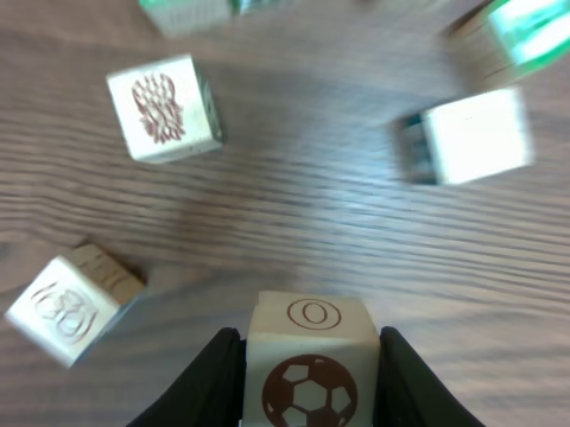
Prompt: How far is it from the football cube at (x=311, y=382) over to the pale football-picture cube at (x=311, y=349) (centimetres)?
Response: about 0.7 centimeters

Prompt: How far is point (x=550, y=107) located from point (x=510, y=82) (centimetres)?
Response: about 2.3 centimeters

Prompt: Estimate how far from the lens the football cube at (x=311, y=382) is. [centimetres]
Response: about 8.0 centimeters

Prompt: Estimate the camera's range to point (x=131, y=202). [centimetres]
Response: about 16.9 centimeters

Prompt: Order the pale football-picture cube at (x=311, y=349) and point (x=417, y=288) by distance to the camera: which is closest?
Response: the pale football-picture cube at (x=311, y=349)

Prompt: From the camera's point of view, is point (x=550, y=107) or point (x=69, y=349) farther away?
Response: point (x=550, y=107)

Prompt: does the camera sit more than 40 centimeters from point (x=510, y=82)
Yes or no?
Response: no

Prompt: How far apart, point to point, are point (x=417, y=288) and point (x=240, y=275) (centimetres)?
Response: about 8.0 centimeters

